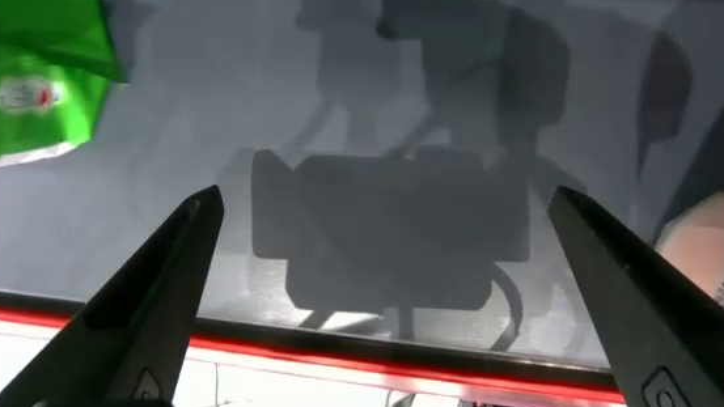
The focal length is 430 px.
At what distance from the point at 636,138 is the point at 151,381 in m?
0.166

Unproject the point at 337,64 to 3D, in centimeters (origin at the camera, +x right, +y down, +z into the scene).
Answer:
(-0.9, -5.1, 15.9)

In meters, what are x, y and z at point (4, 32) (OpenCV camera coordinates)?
(-0.116, -0.056, 0.139)

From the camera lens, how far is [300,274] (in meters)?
0.162

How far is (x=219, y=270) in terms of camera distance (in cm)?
16.3

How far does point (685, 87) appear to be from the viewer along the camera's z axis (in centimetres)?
15.2

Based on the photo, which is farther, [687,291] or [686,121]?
[686,121]

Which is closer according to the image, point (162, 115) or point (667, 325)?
point (667, 325)

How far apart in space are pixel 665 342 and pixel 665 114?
0.106 meters

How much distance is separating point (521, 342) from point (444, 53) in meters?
0.110

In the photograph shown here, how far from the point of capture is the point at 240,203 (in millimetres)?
162

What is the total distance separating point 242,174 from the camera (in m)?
0.162

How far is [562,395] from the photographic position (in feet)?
0.513

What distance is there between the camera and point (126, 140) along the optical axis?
0.164 m

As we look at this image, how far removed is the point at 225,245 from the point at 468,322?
0.096m

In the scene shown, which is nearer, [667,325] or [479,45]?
[667,325]

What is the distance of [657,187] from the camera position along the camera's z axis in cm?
15.4
